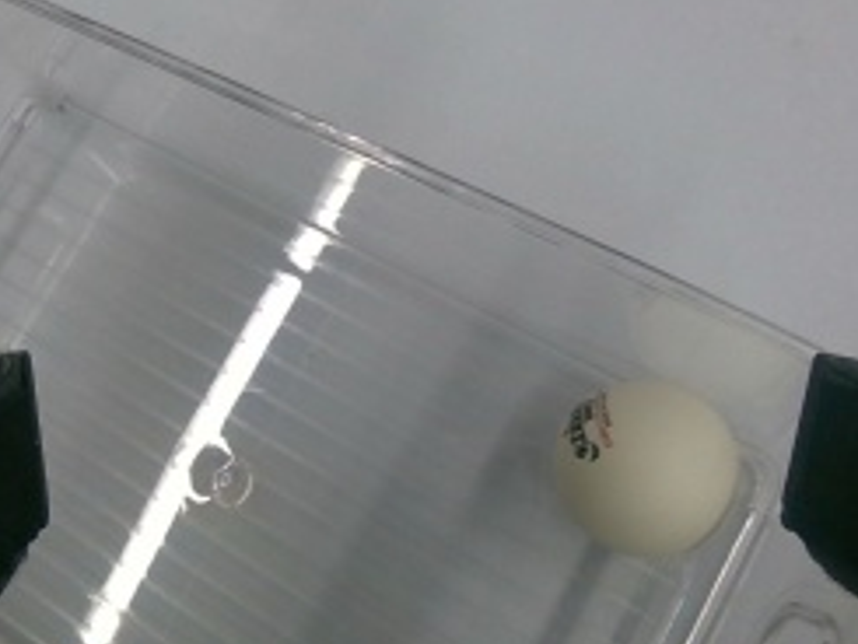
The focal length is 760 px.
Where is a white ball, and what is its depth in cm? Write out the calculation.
Pixel: (646, 463)
Edge pixels: (558, 469), (740, 469)
Apparent span = 740 - 558 = 182 px
True span ≈ 3.8 cm
Depth = focal length × true span / apparent span = 760 × 3.8 / 182 = 15.9 cm
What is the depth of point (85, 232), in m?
0.24
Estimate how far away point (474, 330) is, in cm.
21.5
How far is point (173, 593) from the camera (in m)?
0.22
